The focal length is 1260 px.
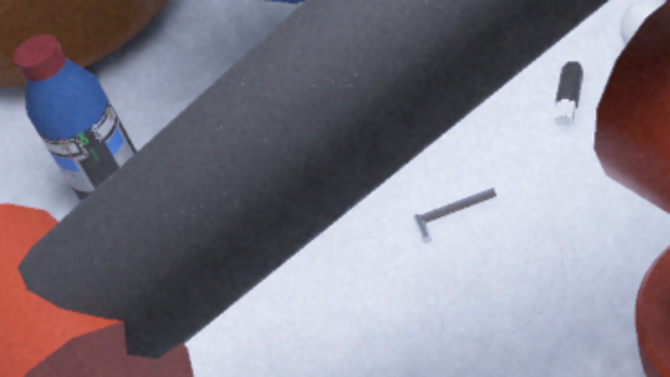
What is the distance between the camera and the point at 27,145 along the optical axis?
3.195 feet

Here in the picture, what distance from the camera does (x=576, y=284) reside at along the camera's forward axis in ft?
2.451

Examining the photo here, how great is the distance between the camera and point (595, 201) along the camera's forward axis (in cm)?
78.7

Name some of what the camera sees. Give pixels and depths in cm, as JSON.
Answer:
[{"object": "plug", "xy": [567, 92], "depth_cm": 83.9}]

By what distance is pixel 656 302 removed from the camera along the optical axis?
2.233 feet

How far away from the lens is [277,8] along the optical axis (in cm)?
100.9

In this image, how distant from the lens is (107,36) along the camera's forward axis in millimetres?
1035
